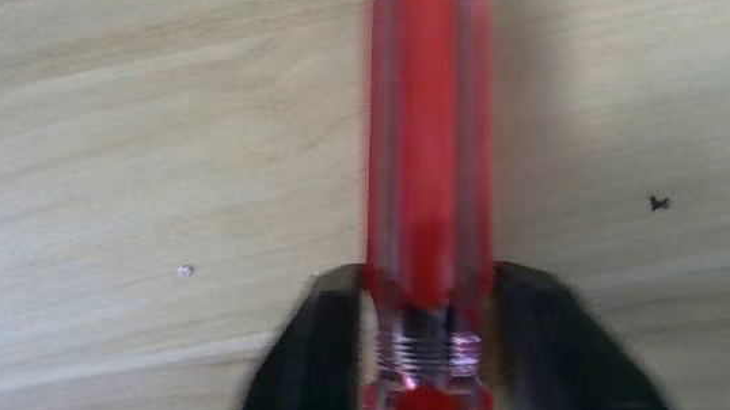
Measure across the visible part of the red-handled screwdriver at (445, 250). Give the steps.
Real size ~ 2.4 cm
Endpoints: (368, 250), (489, 251)
Size in the image = sqrt((489 - 368)**2 + (251 - 250)**2) = 121 px
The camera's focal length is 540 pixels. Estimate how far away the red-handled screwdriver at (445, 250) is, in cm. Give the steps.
Distance from the camera = focal length * real size / size in the image = 540 * 2.4 / 121 = 10.7 cm
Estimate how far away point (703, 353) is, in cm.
10.7
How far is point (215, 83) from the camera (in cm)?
12.8
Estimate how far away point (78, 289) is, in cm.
12.7
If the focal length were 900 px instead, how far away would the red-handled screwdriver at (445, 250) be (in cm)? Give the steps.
Distance from the camera = focal length * real size / size in the image = 900 * 2.4 / 121 = 17.9 cm
